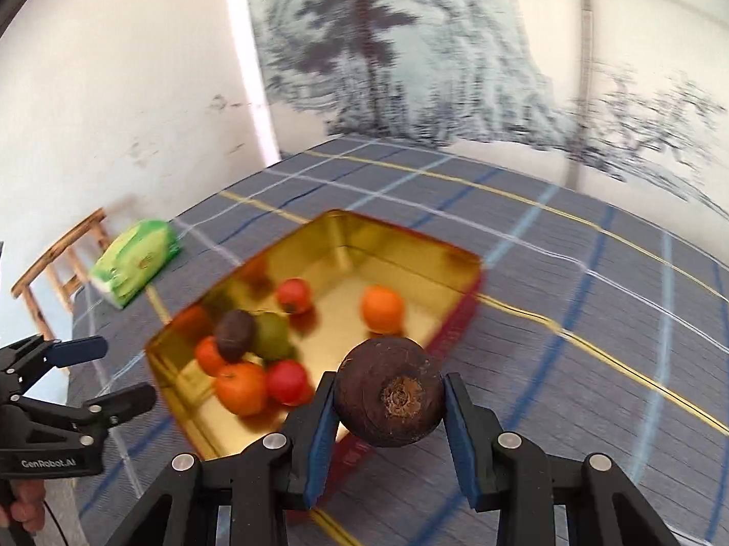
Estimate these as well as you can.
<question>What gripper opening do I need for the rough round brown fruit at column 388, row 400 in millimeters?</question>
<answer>38</answer>
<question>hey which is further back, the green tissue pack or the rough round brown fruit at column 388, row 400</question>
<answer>green tissue pack</answer>
